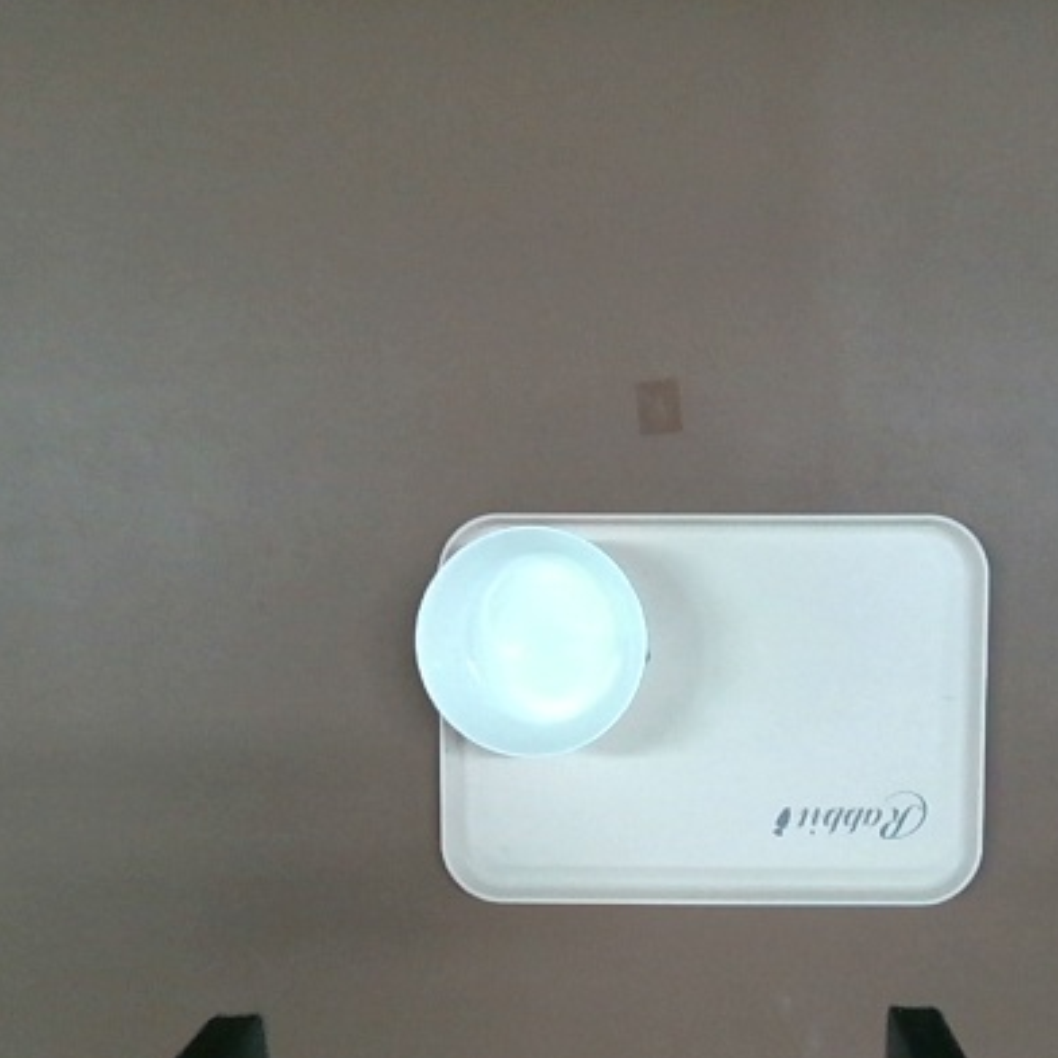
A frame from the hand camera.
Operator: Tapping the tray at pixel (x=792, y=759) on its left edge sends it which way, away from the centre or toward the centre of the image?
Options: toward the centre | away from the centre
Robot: away from the centre
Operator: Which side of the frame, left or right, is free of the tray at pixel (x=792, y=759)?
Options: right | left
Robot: left
